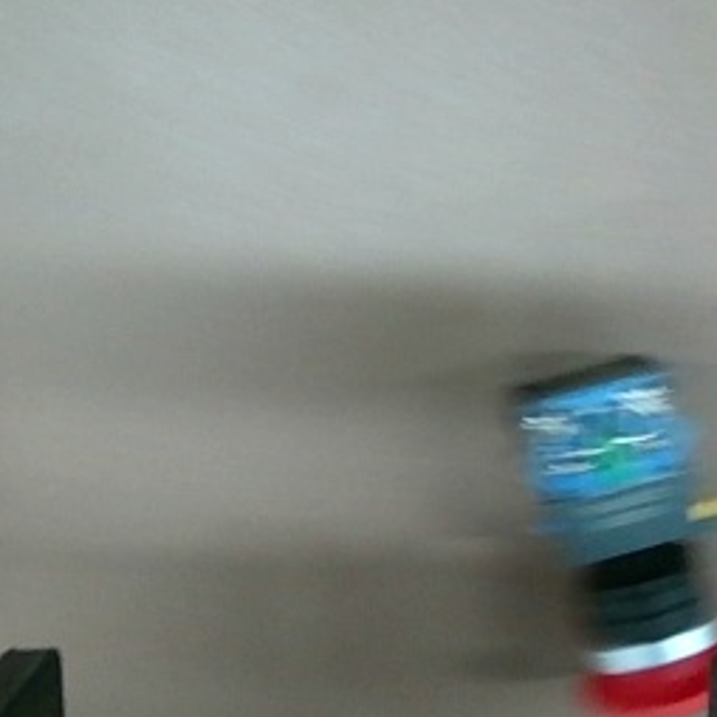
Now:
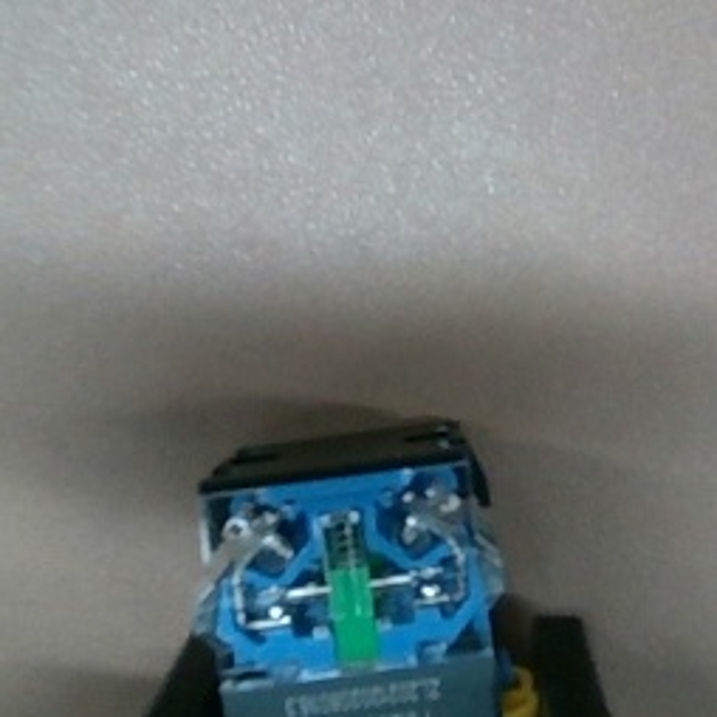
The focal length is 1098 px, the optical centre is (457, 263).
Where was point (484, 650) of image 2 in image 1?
[692, 468]
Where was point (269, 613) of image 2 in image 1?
[559, 465]
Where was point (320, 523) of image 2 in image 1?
[581, 414]
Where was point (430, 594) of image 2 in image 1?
[659, 443]
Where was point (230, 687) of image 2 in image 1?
[541, 506]
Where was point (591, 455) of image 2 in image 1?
[716, 365]
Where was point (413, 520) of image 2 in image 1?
[633, 408]
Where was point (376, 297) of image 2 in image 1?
[584, 291]
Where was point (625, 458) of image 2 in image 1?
out of view
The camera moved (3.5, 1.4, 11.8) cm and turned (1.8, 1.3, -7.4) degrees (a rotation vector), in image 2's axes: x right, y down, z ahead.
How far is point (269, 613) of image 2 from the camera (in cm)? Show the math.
In image 1: (559, 465)
Lens distortion: small
Corrected for the turn = (559, 465) rotated by (-1.8, -1.3, 7.4) degrees = (505, 510)
Disparity in x = 505 - 269 = 236 px
Pixels from centre = 505 - 457 = 48 px
Depth = (focal length * move right - pixels from centre * move ahead) / disparity = (1098 * 3.5 - 48 * 11.8) / 236 = (3843 - 566.4) / 236 = 3276.6 / 236 = 13.9 cm
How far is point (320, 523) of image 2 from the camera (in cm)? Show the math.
In image 1: (581, 414)
Lens distortion: small
Corrected for the turn = (581, 414) rotated by (-1.8, -1.3, 7.4) degrees = (534, 462)
Disparity in x = 534 - 320 = 214 px
Pixels from centre = 534 - 457 = 77 px
Depth = (focal length * move right - pixels from centre * move ahead) / disparity = (1098 * 3.5 - 77 * 11.8) / 214 = (3843 - 908.6) / 214 = 2934.4 / 214 = 13.7 cm
